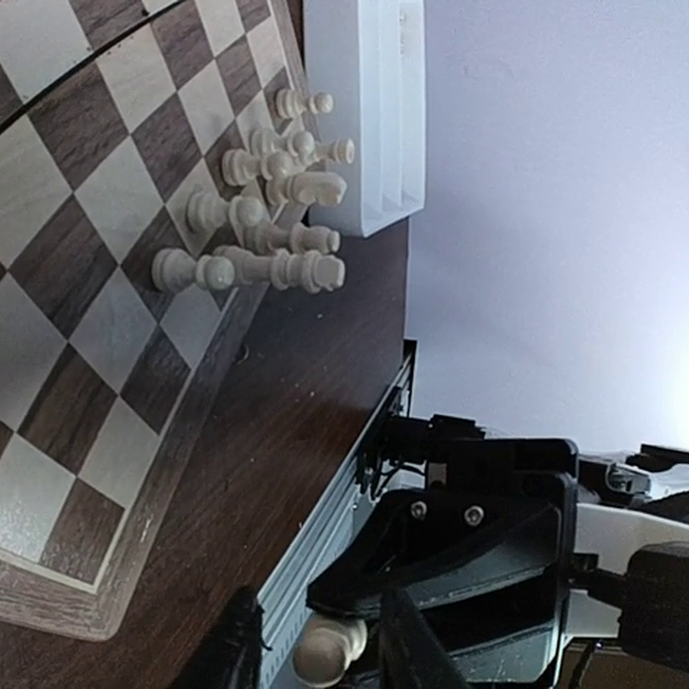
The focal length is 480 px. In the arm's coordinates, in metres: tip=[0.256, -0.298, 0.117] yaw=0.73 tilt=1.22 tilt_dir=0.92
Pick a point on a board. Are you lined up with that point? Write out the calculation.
Board: at (27, 386)
Where the gripper would land if lowered straight down: (47, 511)
Error right in the image: about 0.001 m
Error up in the image: about 0.039 m
Image right, in the arm's axes = (cos(yaw), sin(yaw)) = (cos(0.73), sin(0.73)) = (0.745, 0.667)
Image up, in the arm's axes = (-sin(yaw), cos(yaw)) = (-0.667, 0.745)
Move = error right * image right + error up * image up = 0.001 * (0.745, 0.667) + 0.039 * (-0.667, 0.745) = (-0.025, 0.030) m
Goal = tip + move = (0.256, -0.298) + (-0.025, 0.030) = (0.231, -0.268) m
Length of the move = sqrt((-0.025)^2 + 0.030^2) = 0.039 m
Lined up (within 0.02 m)? 0.039 >= 0.02, so no
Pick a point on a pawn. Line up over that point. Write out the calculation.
Pawn: at (175, 272)
Where the gripper would land if lowered straight down: (47, 511)
Error right in the image: about 0.058 m
Error up in the image: about 0.065 m
Image right, in the arm's axes = (cos(yaw), sin(yaw)) = (cos(0.73), sin(0.73)) = (0.745, 0.667)
Image up, in the arm's axes = (-sin(yaw), cos(yaw)) = (-0.667, 0.745)
Move = error right * image right + error up * image up = 0.058 * (0.745, 0.667) + 0.065 * (-0.667, 0.745) = (0.000, 0.087) m
Goal = tip + move = (0.256, -0.298) + (0.000, 0.087) = (0.256, -0.211) m
Length of the move = sqrt(0.000^2 + 0.087^2) = 0.087 m
Already lined up (within 0.02 m)? 0.087 >= 0.02, so no
